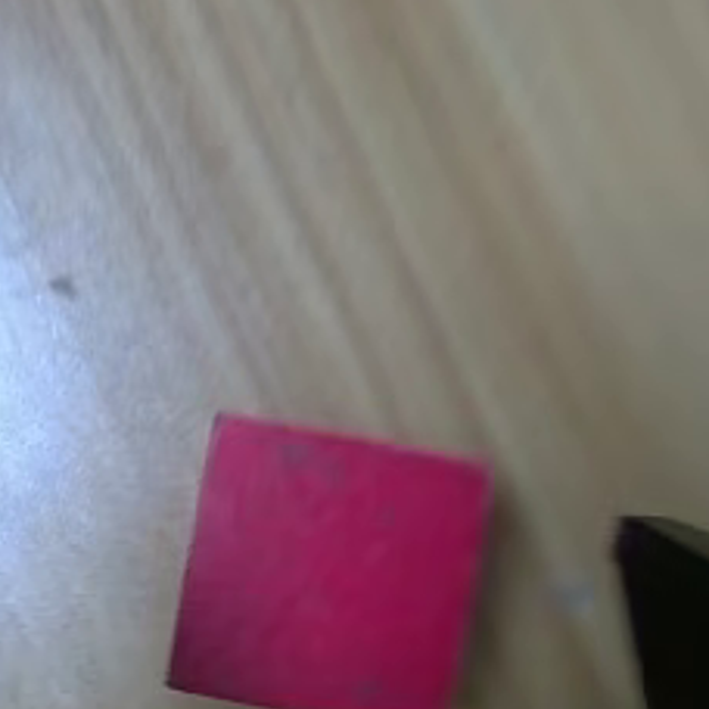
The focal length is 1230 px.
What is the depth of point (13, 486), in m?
0.207
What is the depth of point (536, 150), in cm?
20.3
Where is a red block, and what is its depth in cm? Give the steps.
Position in the image: (331, 579)
Opposite edges: (189, 550), (474, 603)
Size in the image = √((474 − 189)² + (603 − 550)²) = 290 px
True size ≈ 4.1 cm
Depth = focal length × true size ÷ size in the image = 1230 × 4.1 ÷ 290 = 17.4 cm
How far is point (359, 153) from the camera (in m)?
0.206
